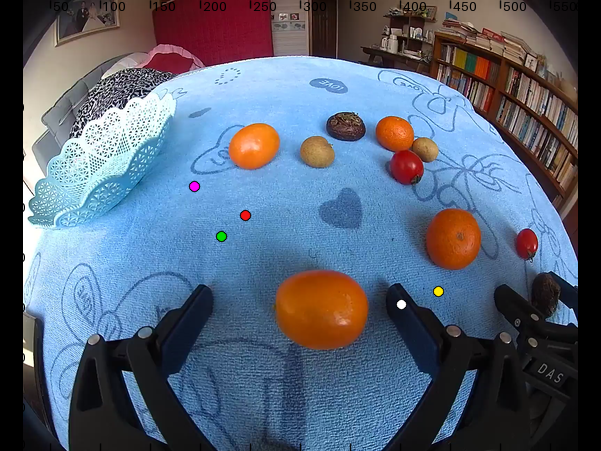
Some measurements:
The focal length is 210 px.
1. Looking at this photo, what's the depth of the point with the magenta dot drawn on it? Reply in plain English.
The point with the magenta dot drawn on it lies at roughly 161 mm from the camera.
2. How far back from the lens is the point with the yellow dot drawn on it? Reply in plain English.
The point with the yellow dot drawn on it sits 105 mm from the camera.
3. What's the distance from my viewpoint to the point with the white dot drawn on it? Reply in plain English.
The point with the white dot drawn on it appears at a camera distance of 86 mm.
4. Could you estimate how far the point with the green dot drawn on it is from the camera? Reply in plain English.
The estimated depth of the point with the green dot drawn on it from the camera is 132 mm.
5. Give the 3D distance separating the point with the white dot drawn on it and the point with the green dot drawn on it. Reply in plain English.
Taking depth into account, the point with the white dot drawn on it and the point with the green dot drawn on it are 112 mm apart.
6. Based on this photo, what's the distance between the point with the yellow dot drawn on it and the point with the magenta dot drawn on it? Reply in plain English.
The estimated distance from the point with the magenta dot drawn on it to the point with the yellow dot drawn on it is 195 mm.
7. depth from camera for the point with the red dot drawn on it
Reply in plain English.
The camera sees the point with the red dot drawn on it at a depth of 142 mm.
